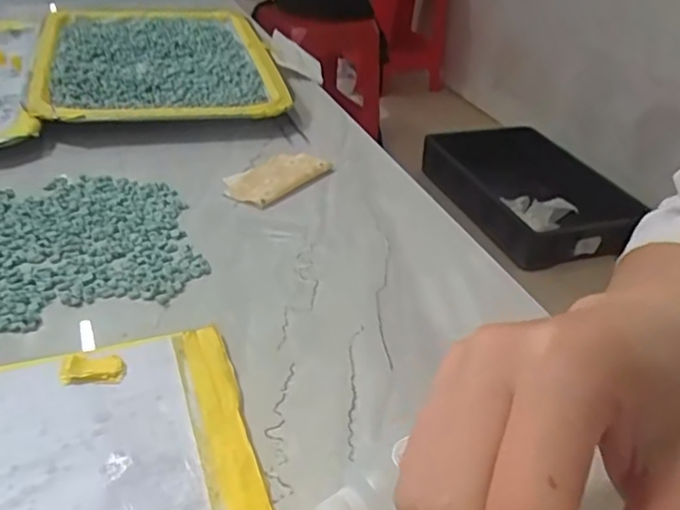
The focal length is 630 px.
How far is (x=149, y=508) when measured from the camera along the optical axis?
20.6 cm

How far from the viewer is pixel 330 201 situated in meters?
0.394

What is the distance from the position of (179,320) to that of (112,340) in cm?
3.1

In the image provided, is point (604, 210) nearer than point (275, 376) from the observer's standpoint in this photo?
No

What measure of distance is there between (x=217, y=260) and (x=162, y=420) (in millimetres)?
108

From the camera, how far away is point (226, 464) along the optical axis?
223 millimetres

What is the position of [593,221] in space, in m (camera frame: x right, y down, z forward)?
(0.766, -0.101, 1.952)

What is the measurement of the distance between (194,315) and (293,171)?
0.149 m

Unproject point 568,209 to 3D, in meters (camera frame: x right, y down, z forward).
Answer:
(0.707, -0.142, 1.996)

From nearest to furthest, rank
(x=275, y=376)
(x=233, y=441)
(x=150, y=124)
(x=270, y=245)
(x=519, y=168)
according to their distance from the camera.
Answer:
(x=233, y=441), (x=275, y=376), (x=270, y=245), (x=150, y=124), (x=519, y=168)

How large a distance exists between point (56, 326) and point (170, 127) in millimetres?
199

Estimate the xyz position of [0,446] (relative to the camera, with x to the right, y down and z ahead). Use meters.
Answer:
(-0.121, 0.068, 0.217)

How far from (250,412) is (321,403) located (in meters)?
0.030

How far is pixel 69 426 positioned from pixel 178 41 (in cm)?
47.7

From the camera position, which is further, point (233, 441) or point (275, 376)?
point (275, 376)

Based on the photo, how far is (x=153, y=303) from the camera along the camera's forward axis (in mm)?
294

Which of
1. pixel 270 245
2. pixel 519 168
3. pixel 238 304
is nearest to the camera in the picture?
pixel 238 304

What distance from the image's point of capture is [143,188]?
37.6 centimetres

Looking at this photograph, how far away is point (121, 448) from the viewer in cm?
22.2

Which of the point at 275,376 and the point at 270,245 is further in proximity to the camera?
the point at 270,245

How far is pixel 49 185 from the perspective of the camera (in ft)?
1.227

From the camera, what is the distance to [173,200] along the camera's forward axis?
37.0 centimetres

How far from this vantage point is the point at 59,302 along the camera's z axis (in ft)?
0.945
